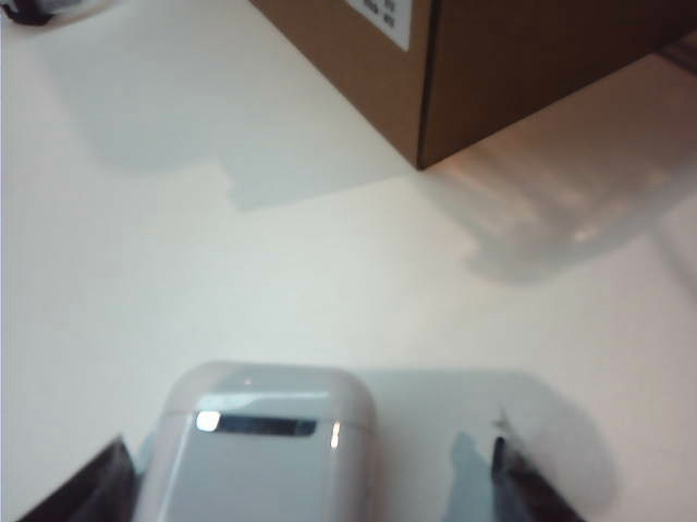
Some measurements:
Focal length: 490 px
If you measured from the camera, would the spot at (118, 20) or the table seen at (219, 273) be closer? table seen at (219, 273)
